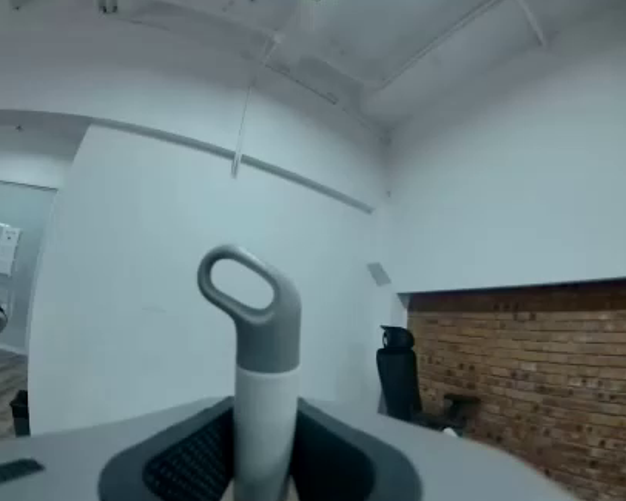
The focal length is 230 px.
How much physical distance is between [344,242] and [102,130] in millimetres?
1886

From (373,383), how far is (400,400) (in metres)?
0.568

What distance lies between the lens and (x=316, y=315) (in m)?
1.611

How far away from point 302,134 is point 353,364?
1853 millimetres

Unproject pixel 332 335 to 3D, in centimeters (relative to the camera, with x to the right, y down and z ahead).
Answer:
(15.4, 61.8, 165.3)

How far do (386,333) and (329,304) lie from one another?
1.551ft

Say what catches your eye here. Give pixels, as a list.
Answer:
- broom [265,415]

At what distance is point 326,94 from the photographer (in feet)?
6.530

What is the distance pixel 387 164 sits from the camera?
2.304m

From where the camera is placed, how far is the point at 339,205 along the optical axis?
192.9 centimetres

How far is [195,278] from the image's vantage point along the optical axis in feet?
3.992

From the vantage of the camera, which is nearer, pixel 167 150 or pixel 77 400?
pixel 77 400

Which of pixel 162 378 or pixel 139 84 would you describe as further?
pixel 139 84

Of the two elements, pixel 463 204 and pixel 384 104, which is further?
pixel 384 104

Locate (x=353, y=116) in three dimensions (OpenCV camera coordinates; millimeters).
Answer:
(418, -1285, 2163)

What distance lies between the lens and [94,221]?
95.9 centimetres

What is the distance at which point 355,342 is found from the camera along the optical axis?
176.1 cm

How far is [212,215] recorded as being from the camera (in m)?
1.347
